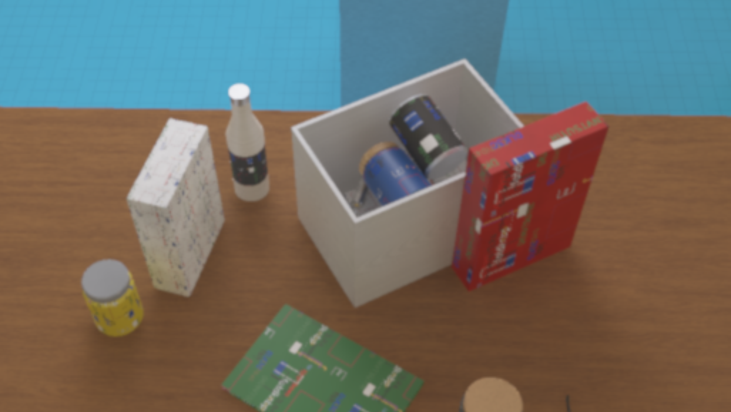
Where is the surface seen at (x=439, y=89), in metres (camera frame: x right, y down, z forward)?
(0.115, -0.183, 1.506)

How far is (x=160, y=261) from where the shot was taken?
1.416m

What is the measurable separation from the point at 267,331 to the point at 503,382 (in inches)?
15.29

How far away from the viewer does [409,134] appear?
140.8cm

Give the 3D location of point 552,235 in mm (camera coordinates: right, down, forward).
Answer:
(287, 47, 1484)

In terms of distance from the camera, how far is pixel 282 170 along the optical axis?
1639 millimetres

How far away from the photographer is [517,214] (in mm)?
1381

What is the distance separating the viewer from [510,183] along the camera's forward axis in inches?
51.41

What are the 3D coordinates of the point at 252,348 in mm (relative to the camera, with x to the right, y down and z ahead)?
(-170, 215, 1412)

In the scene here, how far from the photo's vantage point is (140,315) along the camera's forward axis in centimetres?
143.4

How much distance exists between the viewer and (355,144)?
1.501m

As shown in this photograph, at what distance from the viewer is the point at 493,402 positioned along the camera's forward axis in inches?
47.51

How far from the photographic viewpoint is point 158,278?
1459mm

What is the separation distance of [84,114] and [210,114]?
0.233 meters
